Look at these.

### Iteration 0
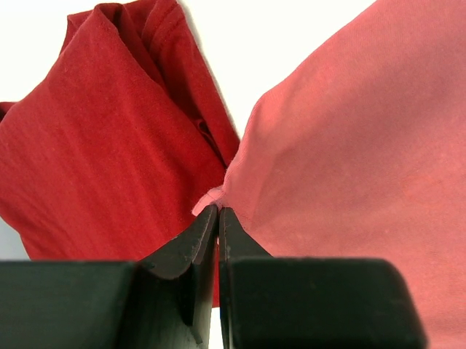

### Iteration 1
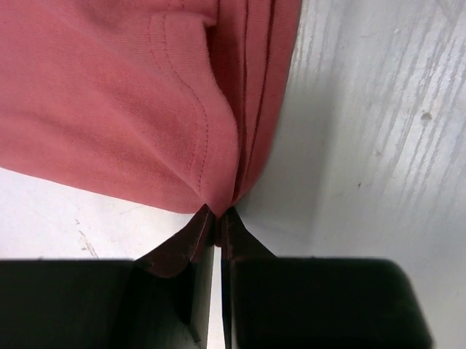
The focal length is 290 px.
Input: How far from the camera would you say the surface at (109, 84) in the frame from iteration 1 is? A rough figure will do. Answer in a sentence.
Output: It's 14 cm away.
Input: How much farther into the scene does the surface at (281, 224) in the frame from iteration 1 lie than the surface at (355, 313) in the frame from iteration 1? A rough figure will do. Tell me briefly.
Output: Looks like 11 cm.
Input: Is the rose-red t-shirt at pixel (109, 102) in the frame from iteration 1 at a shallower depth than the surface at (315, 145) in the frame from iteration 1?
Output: No.
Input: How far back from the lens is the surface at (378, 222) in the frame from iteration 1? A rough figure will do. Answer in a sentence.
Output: It's roughly 12 cm from the lens.
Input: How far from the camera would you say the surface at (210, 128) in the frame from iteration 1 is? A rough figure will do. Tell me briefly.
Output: Approximately 12 cm.
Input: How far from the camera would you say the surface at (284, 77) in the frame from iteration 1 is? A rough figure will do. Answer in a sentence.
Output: That's 11 cm.
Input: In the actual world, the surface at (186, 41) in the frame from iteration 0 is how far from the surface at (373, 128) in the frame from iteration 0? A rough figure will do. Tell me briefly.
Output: roughly 12 cm
